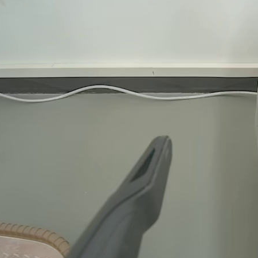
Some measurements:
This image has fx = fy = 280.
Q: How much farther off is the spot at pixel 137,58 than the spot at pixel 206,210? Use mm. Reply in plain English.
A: Depth difference is 153 millimeters.
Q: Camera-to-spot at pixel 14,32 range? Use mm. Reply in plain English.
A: Somewhere near 551 millimeters.
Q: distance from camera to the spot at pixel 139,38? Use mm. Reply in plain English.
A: 498 millimeters, roughly.
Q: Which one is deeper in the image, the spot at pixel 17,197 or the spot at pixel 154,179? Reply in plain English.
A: That's the spot at pixel 17,197.
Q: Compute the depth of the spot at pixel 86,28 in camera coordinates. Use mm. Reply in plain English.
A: I'd say 509 millimeters.
